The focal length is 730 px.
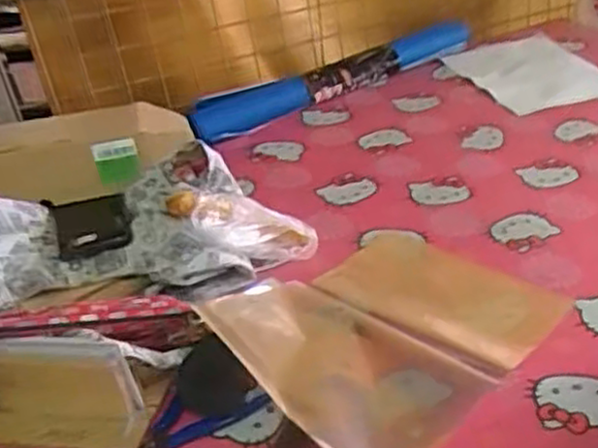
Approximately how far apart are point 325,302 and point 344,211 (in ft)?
0.740

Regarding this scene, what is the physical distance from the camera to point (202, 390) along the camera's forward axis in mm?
694

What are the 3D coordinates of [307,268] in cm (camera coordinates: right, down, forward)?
(1.2, 5.3, 86.7)

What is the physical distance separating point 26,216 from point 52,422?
0.299m

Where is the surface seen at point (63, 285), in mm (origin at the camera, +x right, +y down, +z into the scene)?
(-246, 68, 814)

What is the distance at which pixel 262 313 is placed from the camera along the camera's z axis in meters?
0.720

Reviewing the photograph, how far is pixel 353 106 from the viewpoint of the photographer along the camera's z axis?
4.195 ft

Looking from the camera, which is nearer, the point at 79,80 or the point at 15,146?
the point at 15,146

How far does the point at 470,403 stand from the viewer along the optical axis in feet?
2.094

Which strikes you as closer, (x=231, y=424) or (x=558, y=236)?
(x=231, y=424)

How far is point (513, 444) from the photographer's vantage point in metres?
0.594

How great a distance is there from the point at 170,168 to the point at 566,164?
1.757ft

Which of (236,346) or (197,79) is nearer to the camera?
(236,346)

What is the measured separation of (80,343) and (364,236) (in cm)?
37.1

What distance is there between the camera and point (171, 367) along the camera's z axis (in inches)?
27.39

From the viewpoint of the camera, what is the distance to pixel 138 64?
48.55 inches

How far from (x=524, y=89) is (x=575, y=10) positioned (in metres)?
0.436

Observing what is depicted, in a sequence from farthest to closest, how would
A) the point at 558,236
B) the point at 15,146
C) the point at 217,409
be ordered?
the point at 15,146, the point at 558,236, the point at 217,409

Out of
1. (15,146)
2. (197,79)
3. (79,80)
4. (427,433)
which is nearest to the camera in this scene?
(427,433)

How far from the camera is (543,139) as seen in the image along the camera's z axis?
107.5 centimetres

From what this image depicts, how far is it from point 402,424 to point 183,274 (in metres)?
0.302

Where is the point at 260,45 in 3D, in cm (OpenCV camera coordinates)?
(-6.7, -33.2, 142.9)

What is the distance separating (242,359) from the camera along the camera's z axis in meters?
0.671
